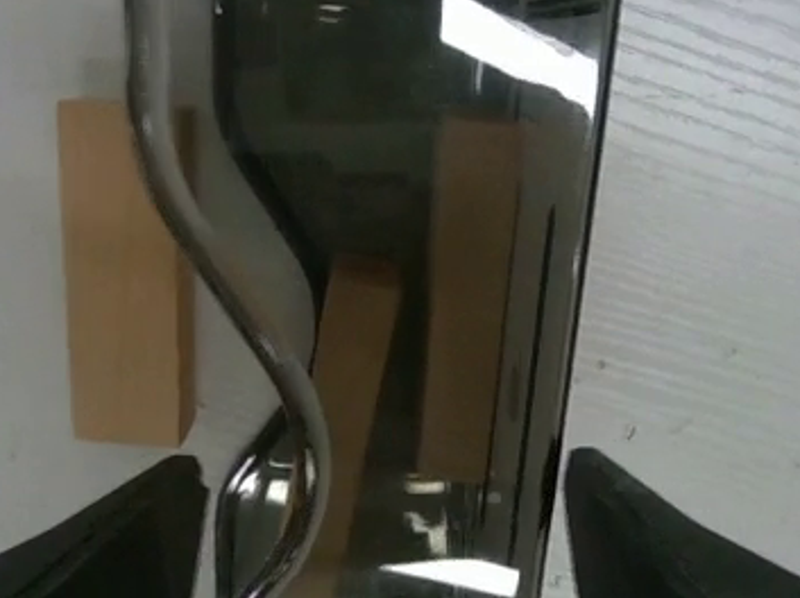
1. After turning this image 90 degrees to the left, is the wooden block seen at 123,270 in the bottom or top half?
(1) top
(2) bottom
(2)
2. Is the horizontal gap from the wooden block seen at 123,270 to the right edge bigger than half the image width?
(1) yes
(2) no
(1)
